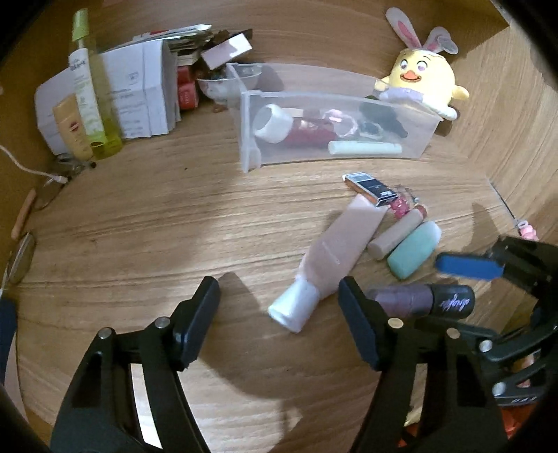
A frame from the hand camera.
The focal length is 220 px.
**Question:** How far is the wooden table at 140,227 from where the picture was taken? Tell me briefly. Write 'not visible' for anything that's not in the picture.
**Answer:** Somewhere near 14.7 centimeters.

